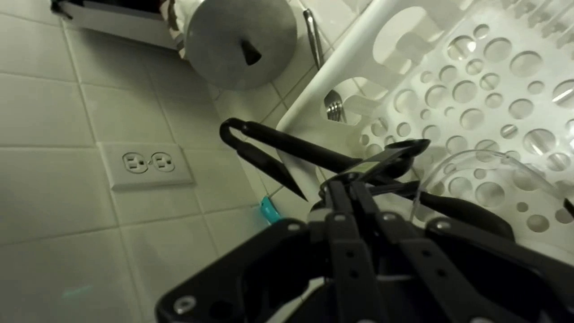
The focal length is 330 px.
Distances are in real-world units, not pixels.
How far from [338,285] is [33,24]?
1.843 feet

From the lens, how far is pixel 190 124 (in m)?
0.535

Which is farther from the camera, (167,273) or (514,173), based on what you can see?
(167,273)

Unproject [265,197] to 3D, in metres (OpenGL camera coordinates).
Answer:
(-0.038, -0.055, -0.525)

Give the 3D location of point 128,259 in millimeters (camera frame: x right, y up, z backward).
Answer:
(-176, -106, -362)

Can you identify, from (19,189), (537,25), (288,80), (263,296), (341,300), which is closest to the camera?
(341,300)

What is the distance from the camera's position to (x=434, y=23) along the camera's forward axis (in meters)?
0.328

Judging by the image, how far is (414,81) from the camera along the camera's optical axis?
1.199ft

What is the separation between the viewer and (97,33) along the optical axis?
51.6 centimetres

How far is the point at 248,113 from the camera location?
56.1 cm

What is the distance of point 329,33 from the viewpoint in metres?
0.454

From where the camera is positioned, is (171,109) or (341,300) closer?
(341,300)

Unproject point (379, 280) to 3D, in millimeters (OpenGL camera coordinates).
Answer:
(26, -34, -95)

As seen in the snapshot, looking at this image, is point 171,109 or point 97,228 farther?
point 171,109

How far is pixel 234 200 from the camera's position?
1.665ft

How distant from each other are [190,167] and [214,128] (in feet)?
0.343

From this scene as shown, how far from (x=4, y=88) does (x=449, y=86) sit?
19.42 inches

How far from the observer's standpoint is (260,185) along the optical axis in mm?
538

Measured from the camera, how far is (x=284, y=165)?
0.356 m

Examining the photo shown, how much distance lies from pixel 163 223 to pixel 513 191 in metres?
0.384

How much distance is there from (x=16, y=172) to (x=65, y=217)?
6.6cm

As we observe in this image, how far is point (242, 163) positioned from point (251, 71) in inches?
6.25

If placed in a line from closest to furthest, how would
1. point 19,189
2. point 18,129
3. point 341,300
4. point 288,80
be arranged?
point 341,300
point 19,189
point 18,129
point 288,80
